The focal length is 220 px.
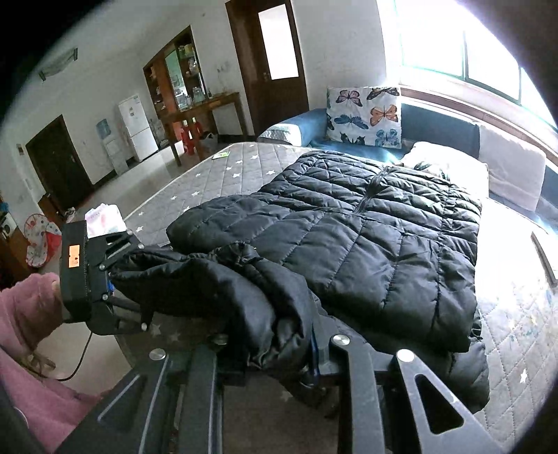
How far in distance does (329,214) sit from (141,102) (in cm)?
481.2

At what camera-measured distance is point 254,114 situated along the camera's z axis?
2.208 metres

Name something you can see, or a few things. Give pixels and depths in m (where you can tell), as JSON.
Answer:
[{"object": "window", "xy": [464, 45]}, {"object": "grey star-patterned mattress", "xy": [216, 175], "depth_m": 0.567}, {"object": "butterfly-print cushion", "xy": [363, 117], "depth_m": 1.269}, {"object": "white pillow", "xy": [450, 164], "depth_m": 0.831}, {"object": "glass-fronted cabinet", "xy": [181, 80]}, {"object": "blue sofa", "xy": [296, 129], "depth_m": 1.237}]

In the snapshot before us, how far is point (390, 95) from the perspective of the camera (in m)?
1.075

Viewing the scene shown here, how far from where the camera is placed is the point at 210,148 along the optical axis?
2639 millimetres

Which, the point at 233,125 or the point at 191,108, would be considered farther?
the point at 233,125

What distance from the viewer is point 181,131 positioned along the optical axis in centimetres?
274.5

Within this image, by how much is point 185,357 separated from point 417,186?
42.7 centimetres

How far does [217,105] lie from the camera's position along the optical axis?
2.101m

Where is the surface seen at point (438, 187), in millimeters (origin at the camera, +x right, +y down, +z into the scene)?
(310, -108, 328)

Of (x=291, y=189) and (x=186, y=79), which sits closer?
(x=291, y=189)

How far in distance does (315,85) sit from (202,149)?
1.644m

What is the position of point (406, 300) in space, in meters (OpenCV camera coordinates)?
(0.118, 0.055, 0.172)

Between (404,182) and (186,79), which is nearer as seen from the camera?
(404,182)

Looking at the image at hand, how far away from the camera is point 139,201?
2078 millimetres

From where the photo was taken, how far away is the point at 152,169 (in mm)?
2822

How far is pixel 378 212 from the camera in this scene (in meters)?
0.303

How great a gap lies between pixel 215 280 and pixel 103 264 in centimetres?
21.4
